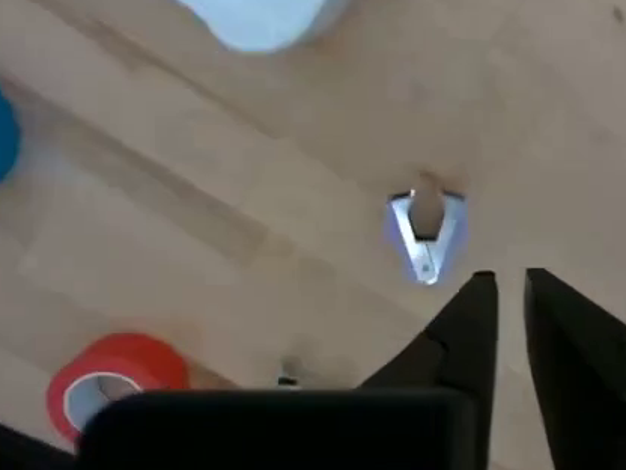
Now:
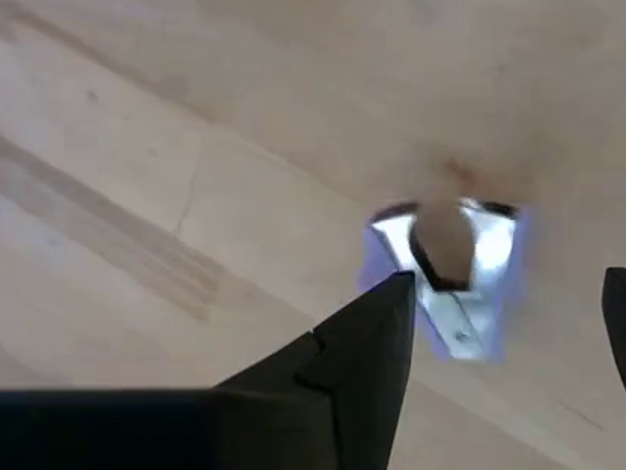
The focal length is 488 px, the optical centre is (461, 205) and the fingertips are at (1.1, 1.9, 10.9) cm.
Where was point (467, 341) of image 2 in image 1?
[428, 271]
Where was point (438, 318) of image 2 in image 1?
[414, 257]
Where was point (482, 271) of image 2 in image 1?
[443, 231]
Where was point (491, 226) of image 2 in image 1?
[449, 205]
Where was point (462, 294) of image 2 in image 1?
[431, 244]
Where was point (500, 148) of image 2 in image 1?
[453, 163]
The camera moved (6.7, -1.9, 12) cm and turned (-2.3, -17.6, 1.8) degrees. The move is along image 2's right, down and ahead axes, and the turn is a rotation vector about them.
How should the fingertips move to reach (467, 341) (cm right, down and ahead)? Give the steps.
In image 1: (428, 271)
Lens distortion: small
With the camera's turn undone = (428, 271) rotated by (2.3, 17.6, -1.8) degrees = (582, 251)
Shift in x = 582 − 467 = 115 px
Pixels from centre = 582 − 461 = 121 px
Depth = (focal length × move right − pixels from centre × move ahead) / shift = (488 × 6.7 − 121 × 12) / 115 = (3269.6 − 1452) / 115 = 1817.6 / 115 = 15.8 cm
Right of the camera = (x − centre x) × depth / focal length = (467 − 461) × 15.8 / 488 = 0.2 cm
Down from the camera = (y − centre y) × depth / focal length = (341 − 205) × 15.8 / 488 = 4.4 cm
Offset = (right, down, depth) − fingertips = (0.2, 4.4, 15.8) − (1.1, 1.9, 10.9) = (-0.9, 2.5, 4.9) cm
Between the fingers? no
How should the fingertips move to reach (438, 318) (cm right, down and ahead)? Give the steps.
In image 1: (414, 257)
Lens distortion: small
With the camera's turn undone = (414, 257) rotated by (2.3, 17.6, -1.8) degrees = (567, 237)
Shift in x = 567 − 438 = 129 px
Pixels from centre = 567 − 461 = 106 px
Depth = (focal length × move right − pixels from centre × move ahead) / shift = (488 × 6.7 − 106 × 12) / 129 = (3269.6 − 1272) / 129 = 1997.6 / 129 = 15.5 cm
Right of the camera = (x − centre x) × depth / focal length = (438 − 461) × 15.5 / 488 = -0.7 cm
Down from the camera = (y − centre y) × depth / focal length = (318 − 205) × 15.5 / 488 = 3.6 cm
Offset = (right, down, depth) − fingertips = (-0.7, 3.6, 15.5) − (1.1, 1.9, 10.9) = (-1.8, 1.7, 4.6) cm
Between the fingers? no
